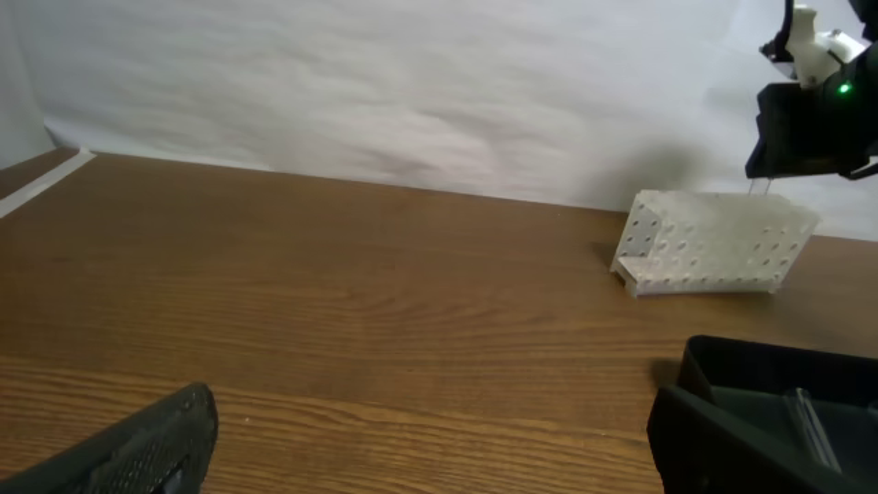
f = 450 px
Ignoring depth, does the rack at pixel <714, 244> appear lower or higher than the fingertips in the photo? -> higher
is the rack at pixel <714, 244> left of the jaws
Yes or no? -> no
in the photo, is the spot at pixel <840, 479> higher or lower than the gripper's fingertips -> lower
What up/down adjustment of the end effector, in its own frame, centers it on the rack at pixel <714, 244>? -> down by 11.9 cm
